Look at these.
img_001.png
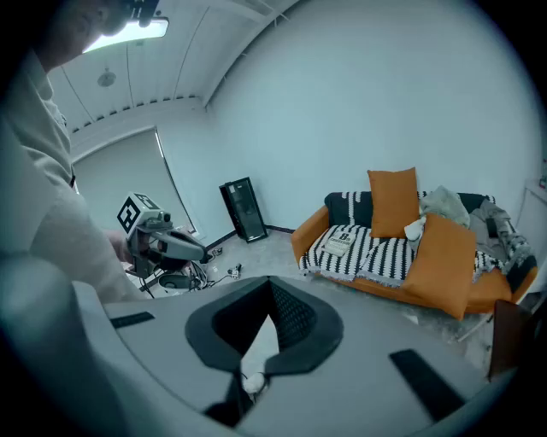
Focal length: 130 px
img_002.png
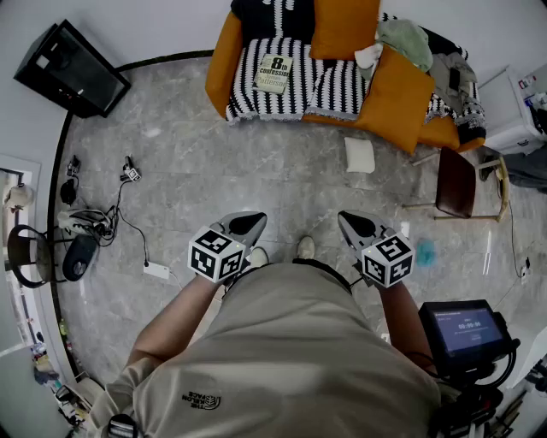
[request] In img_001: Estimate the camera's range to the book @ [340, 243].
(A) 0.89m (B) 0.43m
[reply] A
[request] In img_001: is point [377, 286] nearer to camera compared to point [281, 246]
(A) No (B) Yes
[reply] B
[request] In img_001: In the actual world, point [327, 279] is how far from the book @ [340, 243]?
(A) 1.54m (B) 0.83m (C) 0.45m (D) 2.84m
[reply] C
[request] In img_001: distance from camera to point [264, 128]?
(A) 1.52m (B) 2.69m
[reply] A
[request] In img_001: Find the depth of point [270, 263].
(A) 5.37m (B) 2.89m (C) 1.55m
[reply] C
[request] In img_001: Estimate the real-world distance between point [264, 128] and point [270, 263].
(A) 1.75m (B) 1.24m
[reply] A
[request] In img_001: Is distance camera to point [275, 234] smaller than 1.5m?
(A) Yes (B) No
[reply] B
